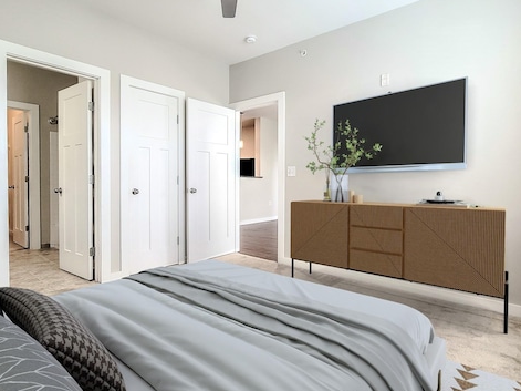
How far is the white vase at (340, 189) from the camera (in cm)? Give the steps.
Opposite edges: (339, 175), (339, 202)
Real span ≈ 26.9 cm
Apparent span = 202 - 175 = 27 px
Focal length ≈ 330 px
Depth = focal length · real span / apparent span = 330 · 26.9 / 27 = 328.8 cm
